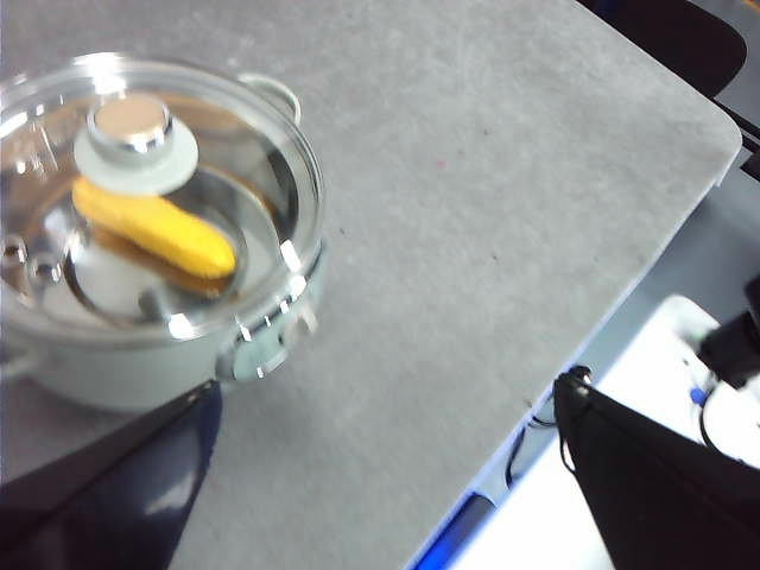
(1) How far should the jaws open to grab the yellow-orange corn cob? (in mm) Just the number.
Solution: 43
(2) The yellow-orange corn cob is how far from the camera? (in mm) Just the number.
Solution: 407
